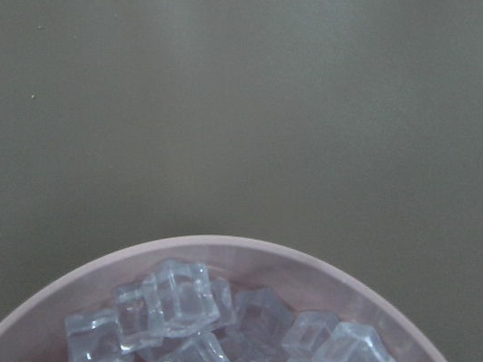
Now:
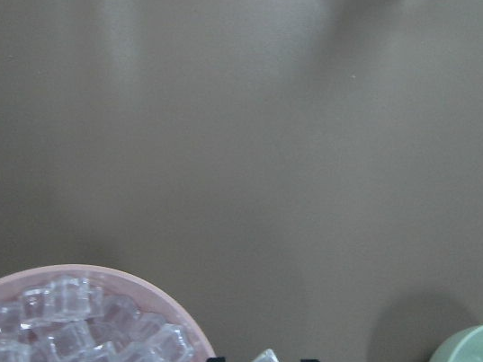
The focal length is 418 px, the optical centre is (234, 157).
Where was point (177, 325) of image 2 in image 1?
[362, 325]
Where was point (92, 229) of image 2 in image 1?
[200, 213]
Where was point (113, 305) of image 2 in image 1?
[250, 307]
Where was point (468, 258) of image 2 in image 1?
out of view
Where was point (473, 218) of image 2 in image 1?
out of view
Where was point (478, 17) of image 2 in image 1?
out of view
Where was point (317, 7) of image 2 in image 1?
out of view
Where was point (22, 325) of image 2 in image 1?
[121, 346]
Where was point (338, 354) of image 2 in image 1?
out of view
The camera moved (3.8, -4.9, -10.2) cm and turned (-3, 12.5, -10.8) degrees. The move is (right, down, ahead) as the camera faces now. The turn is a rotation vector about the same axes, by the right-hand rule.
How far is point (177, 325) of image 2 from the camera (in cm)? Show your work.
Match in image 1: (362, 325)
Lens distortion: small
Without the rotation = (362, 325) rotated by (3, -12.5, 10.8) degrees = (237, 307)
Disparity in x = 237 − 177 = 60 px
Pixels from centre = 237 − 234 = 3 px
Depth = (focal length × move right − pixels from centre × move ahead) ÷ disparity = (418 × 3.8 − 3 × (-10.2)) ÷ 60 = (1588.4 − (-30.6)) ÷ 60 = 1619 ÷ 60 = 27.0 cm
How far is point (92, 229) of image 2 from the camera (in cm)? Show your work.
Match in image 1: (200, 213)
Lens distortion: small
Without the rotation = (200, 213) rotated by (3, -12.5, 10.8) degrees = (98, 176)
Disparity in y = 176 − 229 = -53 px
Pixels from centre = 176 − 157 = 19 px
Depth = (focal length × move down − pixels from centre × move ahead) ÷ disparity = (418 × (-4.9) − 19 × (-10.2)) ÷ (-53) = (-2048.2 − (-193.8)) ÷ (-53) = -1854.4 ÷ (-53) = 35.0 cm
